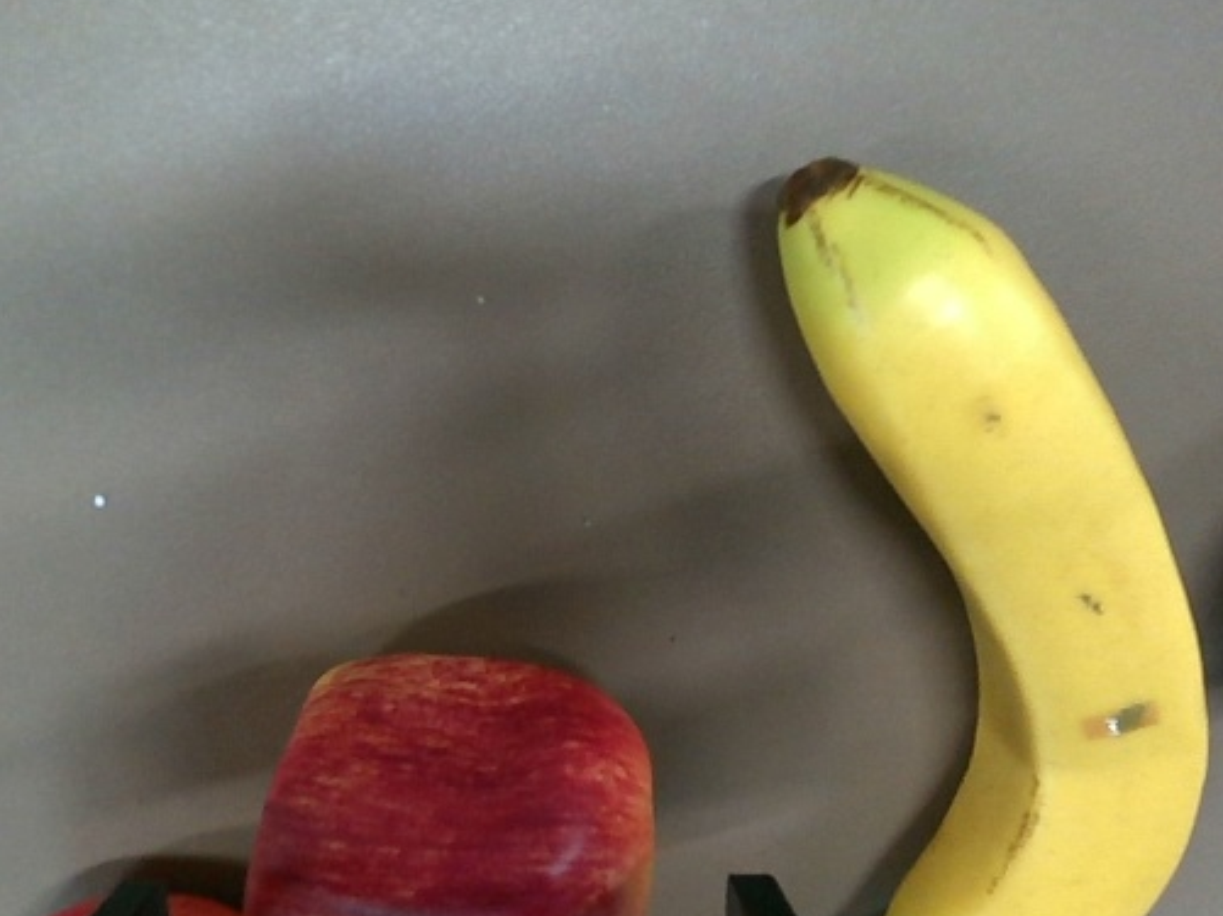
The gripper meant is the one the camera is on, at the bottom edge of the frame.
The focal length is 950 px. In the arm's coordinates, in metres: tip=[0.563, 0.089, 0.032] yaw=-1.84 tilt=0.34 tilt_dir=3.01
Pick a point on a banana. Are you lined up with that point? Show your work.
Banana: at (948, 355)
Spot straight below the gripper: (453, 900)
Offset right in the image ≈ 0.076 m
Offset up in the image ≈ 0.092 m
Image right, in the arm's axes = (cos(yaw), sin(yaw)) = (cos(-1.84), sin(-1.84)) = (-0.266, -0.964)
Image up, in the arm's axes = (-sin(yaw), cos(yaw)) = (0.964, -0.266)
Move = offset right × image right + offset up × image up = 0.076 × (-0.266, -0.964) + 0.092 × (0.964, -0.266) = (0.068, -0.098) m
Target = tip + move = (0.563, 0.089) + (0.068, -0.098) = (0.631, -0.009) m
Length of the move = √(0.068² + (-0.098)²) = 0.119 m
Lined up (within 0.02 m)? 0.119 ≥ 0.02, so no
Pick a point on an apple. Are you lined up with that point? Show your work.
Apple: at (447, 885)
Spot straight below the gripper: (453, 900)
Offset right in the image ≈ 0.000 m
Offset up in the image ≈ 0.019 m
Image right, in the arm's axes = (cos(yaw), sin(yaw)) = (cos(-1.84), sin(-1.84)) = (-0.266, -0.964)
Image up, in the arm's axes = (-sin(yaw), cos(yaw)) = (0.964, -0.266)
Move = offset right × image right + offset up × image up = 0.000 × (-0.266, -0.964) + 0.019 × (0.964, -0.266) = (0.018, -0.005) m
Target = tip + move = (0.563, 0.089) + (0.018, -0.005) = (0.581, 0.084) m
Length of the move = √(0.018² + (-0.005)²) = 0.019 m
Lined up (within 0.02 m)? 0.019 < 0.02, so yes
